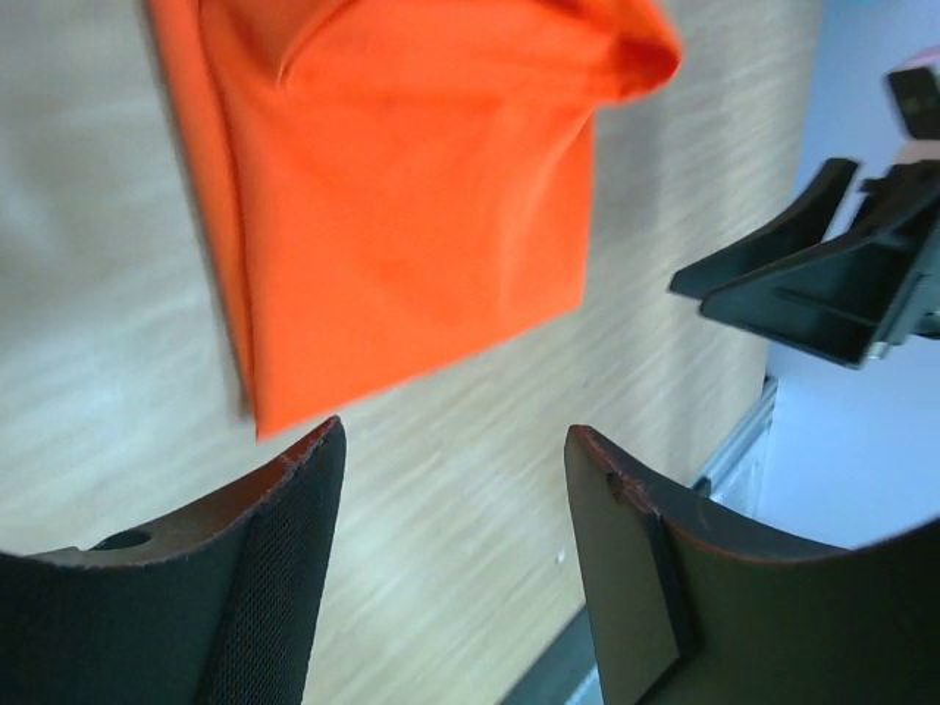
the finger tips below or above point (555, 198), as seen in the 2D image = Below
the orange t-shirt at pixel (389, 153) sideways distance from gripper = Left by 2.8 cm
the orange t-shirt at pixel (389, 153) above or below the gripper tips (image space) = Above
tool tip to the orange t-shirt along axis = 12.4 cm
